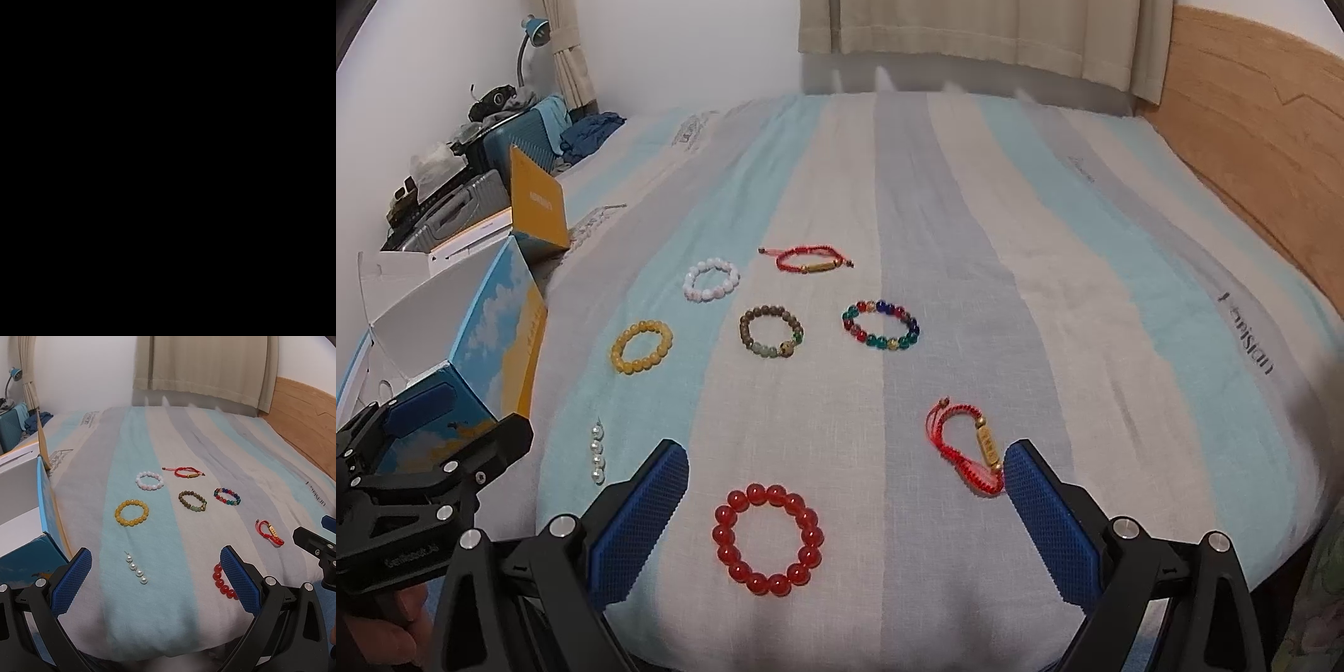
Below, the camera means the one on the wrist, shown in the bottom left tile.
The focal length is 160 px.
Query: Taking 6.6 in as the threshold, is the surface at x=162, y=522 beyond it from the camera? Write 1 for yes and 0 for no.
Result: 1
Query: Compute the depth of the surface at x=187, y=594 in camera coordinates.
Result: 8.1 in
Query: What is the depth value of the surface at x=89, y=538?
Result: 9.9 in
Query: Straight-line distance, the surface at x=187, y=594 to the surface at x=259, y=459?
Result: 25.5 in
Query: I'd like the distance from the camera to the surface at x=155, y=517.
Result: 12.1 in
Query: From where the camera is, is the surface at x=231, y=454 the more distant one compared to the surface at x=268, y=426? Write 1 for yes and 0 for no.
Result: 0
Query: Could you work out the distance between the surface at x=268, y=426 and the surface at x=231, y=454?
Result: 37.4 in
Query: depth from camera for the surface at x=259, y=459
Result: 24.0 in
